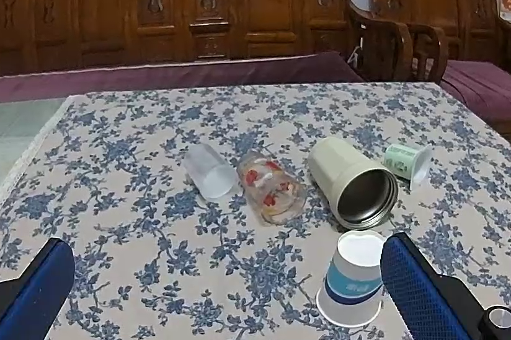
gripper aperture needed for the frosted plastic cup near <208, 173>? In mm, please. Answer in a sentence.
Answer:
Width-wise, the frosted plastic cup near <208, 173> comes in at 55 millimeters.
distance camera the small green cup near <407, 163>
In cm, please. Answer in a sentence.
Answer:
Relative to the camera, the small green cup near <407, 163> sits at a depth of 53.2 centimeters.
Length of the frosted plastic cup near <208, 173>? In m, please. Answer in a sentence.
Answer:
The estimate for the length of the frosted plastic cup near <208, 173> is 0.089 meters.
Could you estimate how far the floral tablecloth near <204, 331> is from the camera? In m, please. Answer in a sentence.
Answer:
The camera sees the floral tablecloth near <204, 331> at a depth of 0.345 meters.
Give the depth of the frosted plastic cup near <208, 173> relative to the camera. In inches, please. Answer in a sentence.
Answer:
The estimated depth of the frosted plastic cup near <208, 173> from the camera is 21.0 inches.
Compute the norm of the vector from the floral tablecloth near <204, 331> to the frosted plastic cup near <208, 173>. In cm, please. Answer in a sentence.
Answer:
The Euclidean distance from the floral tablecloth near <204, 331> to the frosted plastic cup near <208, 173> measures 23.6 centimeters.
